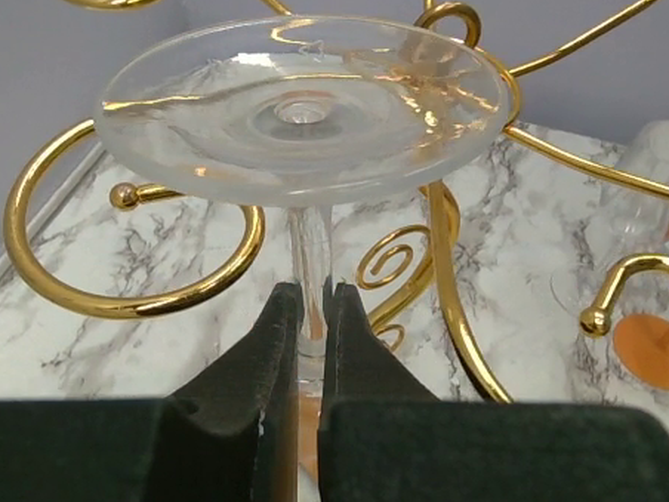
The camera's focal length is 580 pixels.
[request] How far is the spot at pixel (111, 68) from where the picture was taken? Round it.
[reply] 63 centimeters.
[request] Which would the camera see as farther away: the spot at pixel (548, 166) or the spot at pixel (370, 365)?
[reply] The spot at pixel (548, 166).
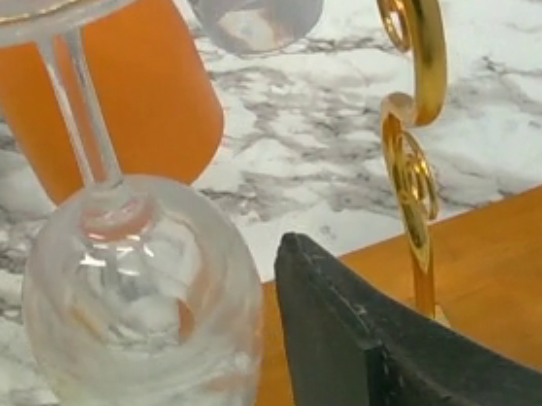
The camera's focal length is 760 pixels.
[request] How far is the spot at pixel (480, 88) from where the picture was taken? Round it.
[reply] 54 centimeters.
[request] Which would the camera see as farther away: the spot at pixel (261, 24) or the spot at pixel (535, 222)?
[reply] The spot at pixel (535, 222).
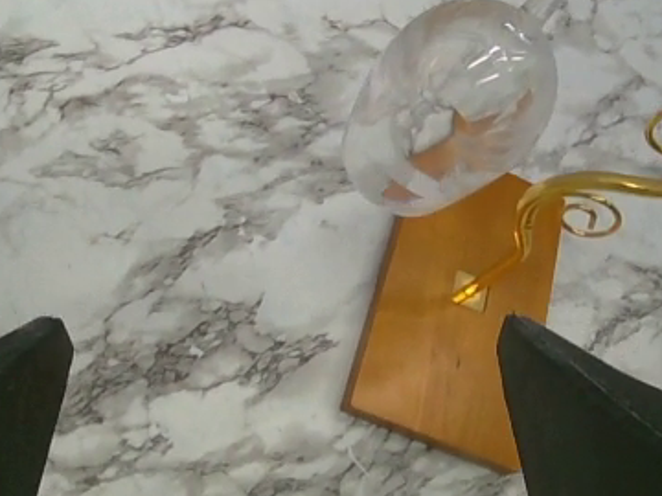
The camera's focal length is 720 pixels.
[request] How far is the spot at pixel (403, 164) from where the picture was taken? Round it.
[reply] 28 centimeters.
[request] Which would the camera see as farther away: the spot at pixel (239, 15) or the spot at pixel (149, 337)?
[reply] The spot at pixel (239, 15).
